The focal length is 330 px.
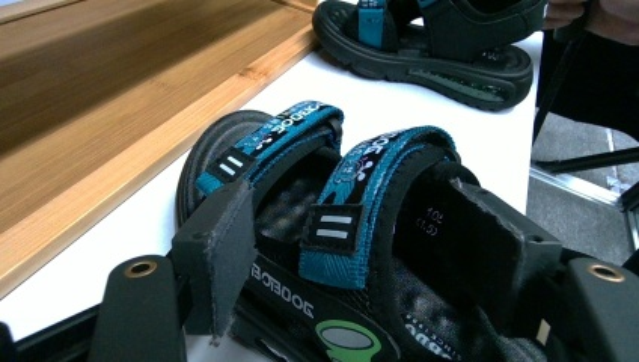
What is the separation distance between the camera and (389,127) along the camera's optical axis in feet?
0.793

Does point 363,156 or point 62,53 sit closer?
point 363,156

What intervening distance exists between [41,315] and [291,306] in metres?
0.109

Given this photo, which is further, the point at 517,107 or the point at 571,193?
the point at 571,193

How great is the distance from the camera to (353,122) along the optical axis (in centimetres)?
24.1

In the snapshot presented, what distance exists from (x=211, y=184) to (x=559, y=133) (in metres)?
1.817

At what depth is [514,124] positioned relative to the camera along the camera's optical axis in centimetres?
26.4

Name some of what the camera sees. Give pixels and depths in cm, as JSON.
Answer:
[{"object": "three-tier bamboo shoe rack", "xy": [112, 113], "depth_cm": 20.8}]

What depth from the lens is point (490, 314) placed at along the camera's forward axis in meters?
0.078

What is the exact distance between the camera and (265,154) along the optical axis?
0.123 meters

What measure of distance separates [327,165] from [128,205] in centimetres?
11.1

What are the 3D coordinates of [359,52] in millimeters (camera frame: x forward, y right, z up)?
(268, 33, 106)

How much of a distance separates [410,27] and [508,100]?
10.8cm

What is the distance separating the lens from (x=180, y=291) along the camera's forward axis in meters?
0.062

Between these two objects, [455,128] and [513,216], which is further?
[455,128]

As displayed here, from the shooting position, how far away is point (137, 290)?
59mm

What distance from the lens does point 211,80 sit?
24.5 centimetres

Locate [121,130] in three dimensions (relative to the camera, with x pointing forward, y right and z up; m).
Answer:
(0.199, -0.122, 0.031)
